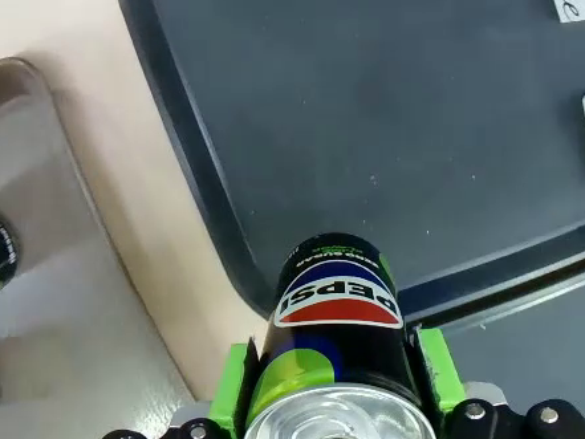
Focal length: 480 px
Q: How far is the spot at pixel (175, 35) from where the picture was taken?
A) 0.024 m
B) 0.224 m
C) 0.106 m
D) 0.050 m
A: B) 0.224 m
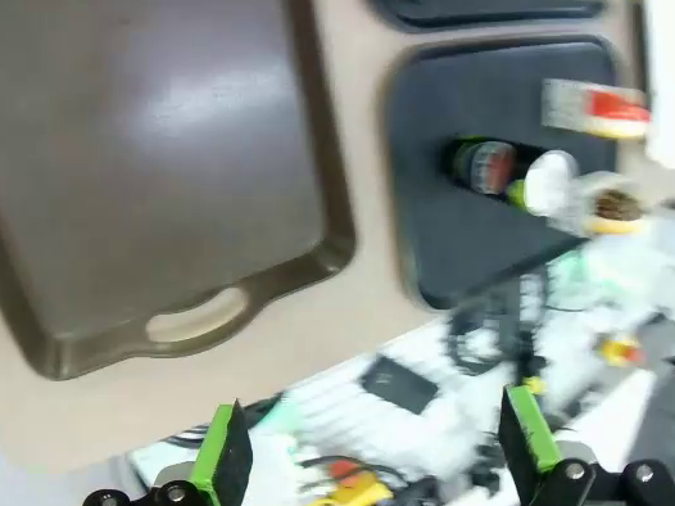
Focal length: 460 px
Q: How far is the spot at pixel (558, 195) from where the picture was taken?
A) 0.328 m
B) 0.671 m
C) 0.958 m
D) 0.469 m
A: A) 0.328 m
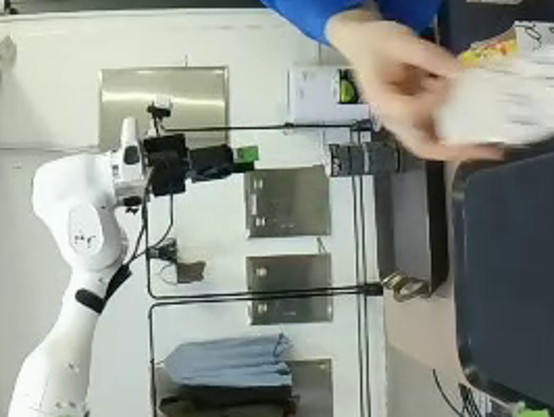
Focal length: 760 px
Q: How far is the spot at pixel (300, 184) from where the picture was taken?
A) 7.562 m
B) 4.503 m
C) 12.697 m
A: B) 4.503 m
